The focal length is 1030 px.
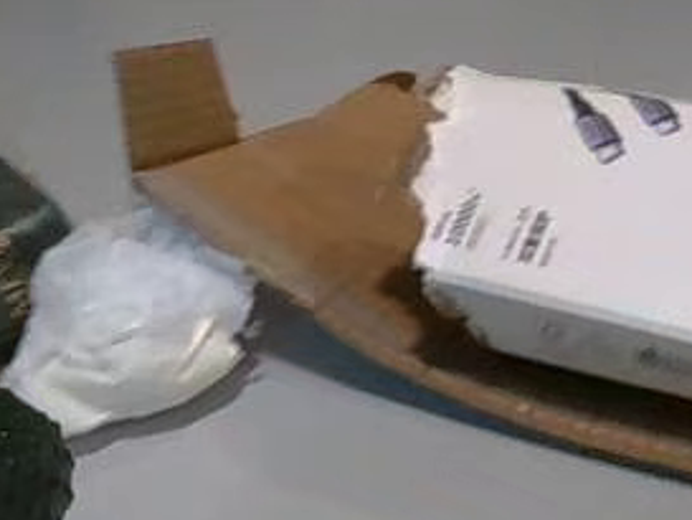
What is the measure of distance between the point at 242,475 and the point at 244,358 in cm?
4.2

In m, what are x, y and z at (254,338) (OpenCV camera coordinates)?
(-0.022, 0.019, 0.247)

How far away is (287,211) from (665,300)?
0.10 metres

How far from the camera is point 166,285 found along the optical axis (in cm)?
22.1

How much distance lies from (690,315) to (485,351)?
0.05 m

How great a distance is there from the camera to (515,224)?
20.9 cm

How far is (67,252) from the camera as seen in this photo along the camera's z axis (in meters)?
0.23

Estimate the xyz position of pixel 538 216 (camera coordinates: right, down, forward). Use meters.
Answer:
(0.039, -0.008, 0.209)

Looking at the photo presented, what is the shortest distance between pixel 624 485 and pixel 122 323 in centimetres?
10.6

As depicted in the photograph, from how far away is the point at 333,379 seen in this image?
23.2 centimetres

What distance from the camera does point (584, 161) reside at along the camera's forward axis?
8.51 inches

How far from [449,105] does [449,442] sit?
0.08 meters

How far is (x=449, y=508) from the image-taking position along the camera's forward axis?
192 millimetres

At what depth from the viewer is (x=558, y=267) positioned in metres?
0.20

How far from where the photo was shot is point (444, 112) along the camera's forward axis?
0.23m

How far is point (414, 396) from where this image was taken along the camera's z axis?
22.5 centimetres

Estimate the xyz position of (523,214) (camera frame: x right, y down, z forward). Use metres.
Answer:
(0.036, -0.009, 0.210)

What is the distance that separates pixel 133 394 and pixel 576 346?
0.09 m
